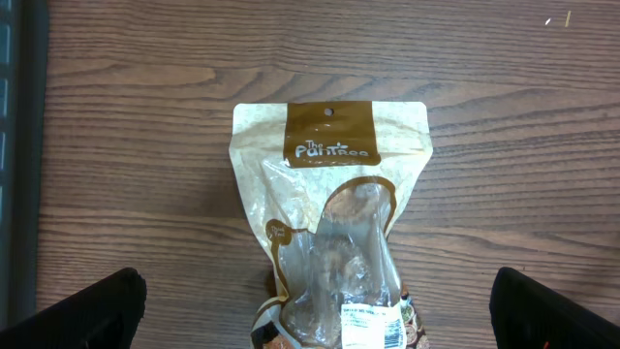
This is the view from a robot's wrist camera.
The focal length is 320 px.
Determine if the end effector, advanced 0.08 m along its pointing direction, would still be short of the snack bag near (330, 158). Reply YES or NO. YES
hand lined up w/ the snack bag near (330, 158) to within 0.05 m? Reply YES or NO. YES
